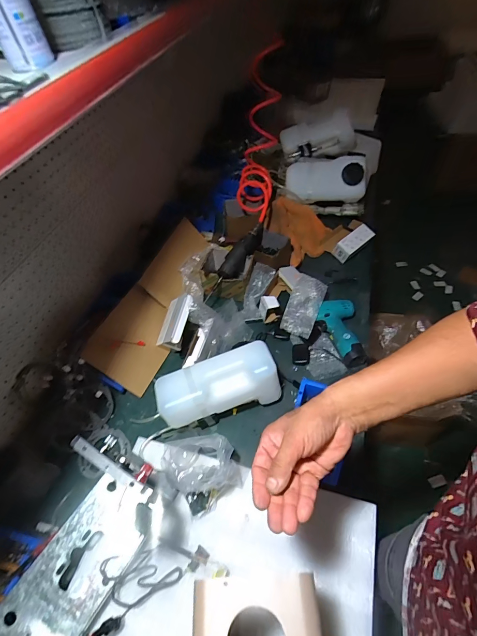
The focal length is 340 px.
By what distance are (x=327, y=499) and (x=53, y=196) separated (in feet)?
2.762

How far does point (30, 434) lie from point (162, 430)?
0.280 m

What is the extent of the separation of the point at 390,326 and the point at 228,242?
0.700m

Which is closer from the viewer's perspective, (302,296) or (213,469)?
(213,469)

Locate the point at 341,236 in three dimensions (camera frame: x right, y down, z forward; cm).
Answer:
(35.9, -28.6, 117.4)

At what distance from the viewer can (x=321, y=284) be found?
923 mm

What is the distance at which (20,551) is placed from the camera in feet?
1.982

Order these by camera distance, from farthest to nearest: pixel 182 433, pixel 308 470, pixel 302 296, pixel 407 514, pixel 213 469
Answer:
pixel 407 514
pixel 302 296
pixel 182 433
pixel 213 469
pixel 308 470

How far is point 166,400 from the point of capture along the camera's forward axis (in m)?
0.684

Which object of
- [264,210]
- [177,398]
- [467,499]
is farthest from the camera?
[264,210]

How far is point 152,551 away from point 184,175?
3.965 ft

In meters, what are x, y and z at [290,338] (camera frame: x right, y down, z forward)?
(0.140, 0.055, 0.904)

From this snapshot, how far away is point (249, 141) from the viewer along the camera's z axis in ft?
4.489

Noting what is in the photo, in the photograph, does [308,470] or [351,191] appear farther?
[351,191]

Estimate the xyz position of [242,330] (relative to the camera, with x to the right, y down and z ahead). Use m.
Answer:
(0.011, 0.033, 0.912)

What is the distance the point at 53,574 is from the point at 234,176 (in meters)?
1.282

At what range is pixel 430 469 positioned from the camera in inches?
52.50

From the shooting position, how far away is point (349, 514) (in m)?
0.631

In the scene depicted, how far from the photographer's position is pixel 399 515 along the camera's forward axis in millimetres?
1284

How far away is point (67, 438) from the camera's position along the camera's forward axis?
72.6 cm

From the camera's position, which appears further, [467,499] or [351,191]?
[351,191]

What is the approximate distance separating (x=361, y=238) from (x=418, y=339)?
74.1 centimetres

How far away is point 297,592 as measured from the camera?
377 millimetres
